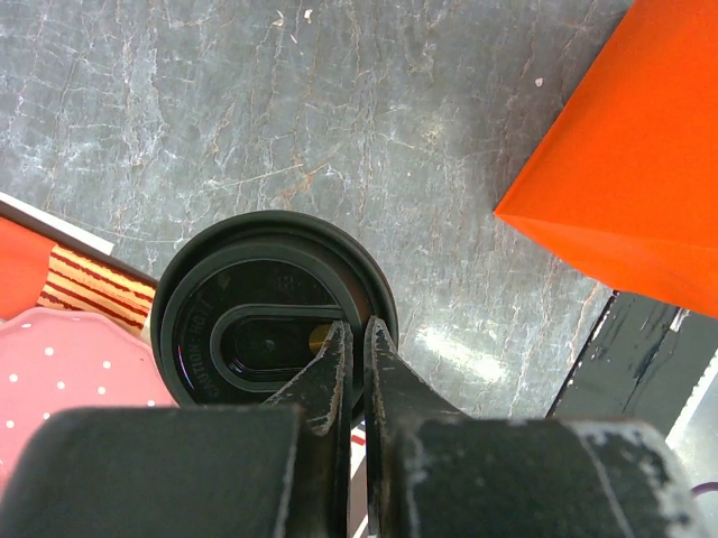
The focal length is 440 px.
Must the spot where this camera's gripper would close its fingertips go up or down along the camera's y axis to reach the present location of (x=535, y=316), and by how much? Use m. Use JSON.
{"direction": "down", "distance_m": 0.024}

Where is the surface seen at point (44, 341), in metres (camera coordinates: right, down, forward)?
(-0.280, 0.062, 0.380)

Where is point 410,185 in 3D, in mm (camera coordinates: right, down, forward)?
(39, -74, 384)

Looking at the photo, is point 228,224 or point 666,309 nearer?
point 228,224

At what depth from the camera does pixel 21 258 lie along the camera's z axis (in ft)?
1.23

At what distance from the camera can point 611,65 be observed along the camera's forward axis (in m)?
0.33

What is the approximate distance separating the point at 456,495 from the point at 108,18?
1.476ft

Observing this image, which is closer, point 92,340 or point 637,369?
point 92,340

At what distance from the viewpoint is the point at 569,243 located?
0.31 m

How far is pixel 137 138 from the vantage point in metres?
0.37

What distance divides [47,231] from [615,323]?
20.32 inches

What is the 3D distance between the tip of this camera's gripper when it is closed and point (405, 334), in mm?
260

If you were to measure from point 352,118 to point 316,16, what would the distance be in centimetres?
8.7

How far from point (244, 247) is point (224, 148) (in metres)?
0.27

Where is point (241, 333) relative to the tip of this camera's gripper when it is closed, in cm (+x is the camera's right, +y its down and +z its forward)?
(-4.1, 0.3, 0.2)

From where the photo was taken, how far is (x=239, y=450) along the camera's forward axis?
0.03 m

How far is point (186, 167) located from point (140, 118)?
0.06 m

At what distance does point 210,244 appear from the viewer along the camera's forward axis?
0.15 meters

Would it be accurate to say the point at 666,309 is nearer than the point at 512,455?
No

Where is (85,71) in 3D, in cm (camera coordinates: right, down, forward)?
(-23.2, -16.6, 36.1)

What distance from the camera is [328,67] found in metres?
0.37

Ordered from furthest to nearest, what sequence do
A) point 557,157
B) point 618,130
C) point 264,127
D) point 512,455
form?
1. point 264,127
2. point 557,157
3. point 618,130
4. point 512,455

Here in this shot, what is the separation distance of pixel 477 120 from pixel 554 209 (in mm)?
131

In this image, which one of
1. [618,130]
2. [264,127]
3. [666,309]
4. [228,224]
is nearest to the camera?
[228,224]

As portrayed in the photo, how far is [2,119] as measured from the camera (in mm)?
364

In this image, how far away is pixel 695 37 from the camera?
9.74 inches

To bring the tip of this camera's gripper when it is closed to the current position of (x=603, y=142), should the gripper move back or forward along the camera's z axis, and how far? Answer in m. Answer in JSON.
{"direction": "forward", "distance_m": 0.127}
